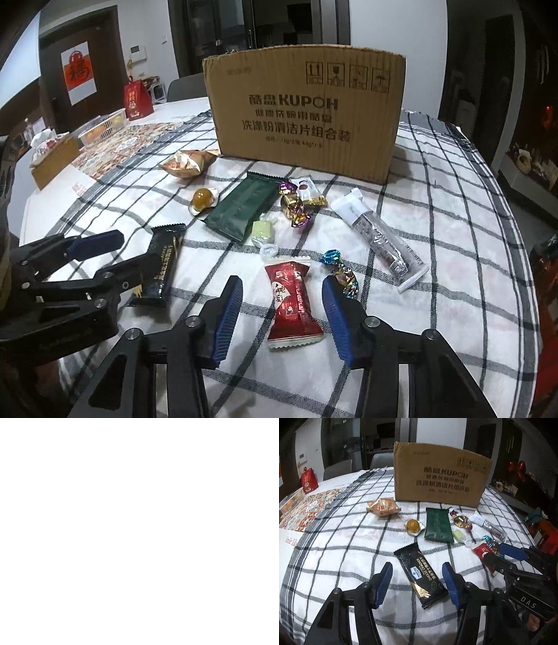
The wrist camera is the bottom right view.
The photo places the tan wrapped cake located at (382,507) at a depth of 8 inches.
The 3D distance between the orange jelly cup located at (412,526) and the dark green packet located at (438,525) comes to 2 inches.
